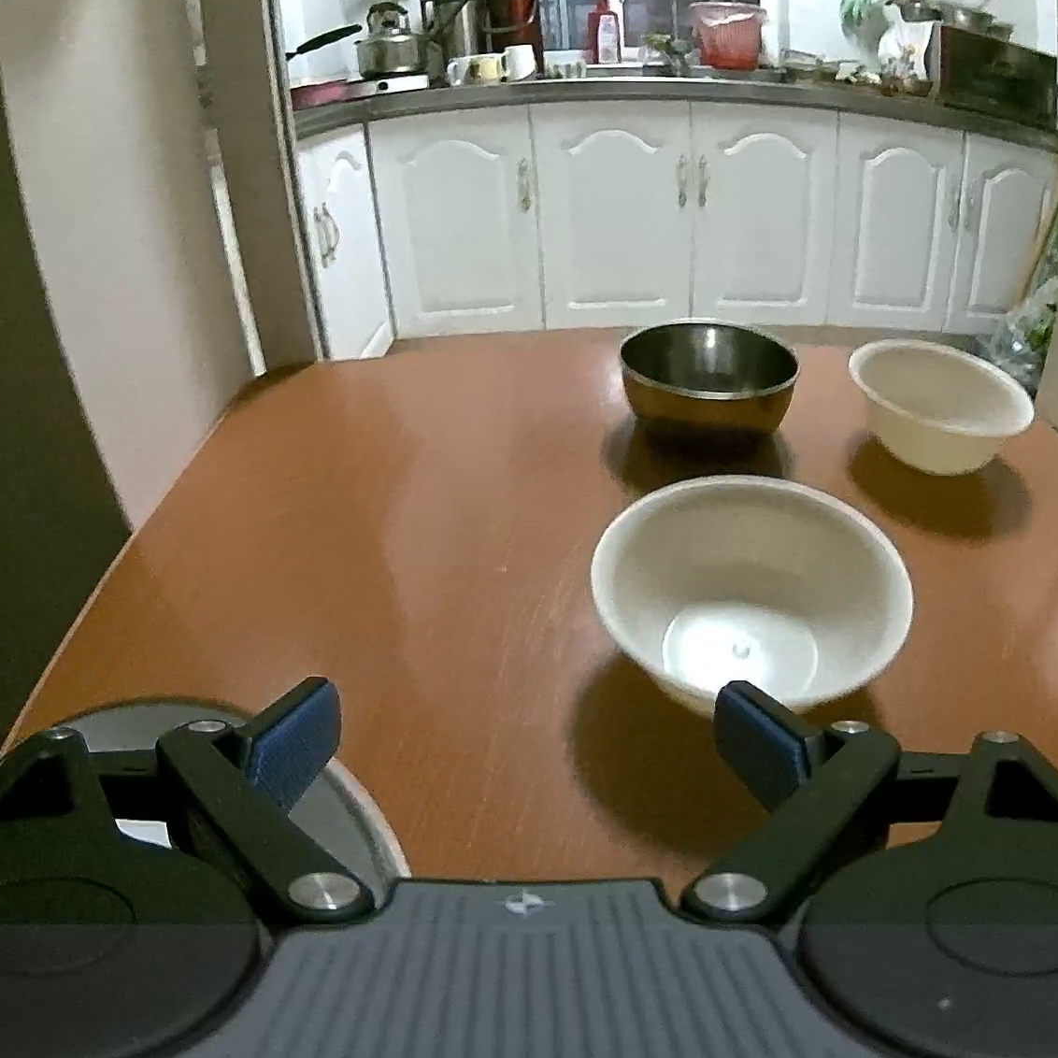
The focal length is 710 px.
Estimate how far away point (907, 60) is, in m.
1.360
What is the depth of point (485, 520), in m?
0.290
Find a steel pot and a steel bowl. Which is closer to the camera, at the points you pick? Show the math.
Steel pot: at (393, 50), depth ≈ 141.6 cm
Steel bowl: at (685, 400), depth ≈ 30.1 cm
Depths: 30.1 < 141.6
Answer: steel bowl
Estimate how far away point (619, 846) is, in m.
0.170
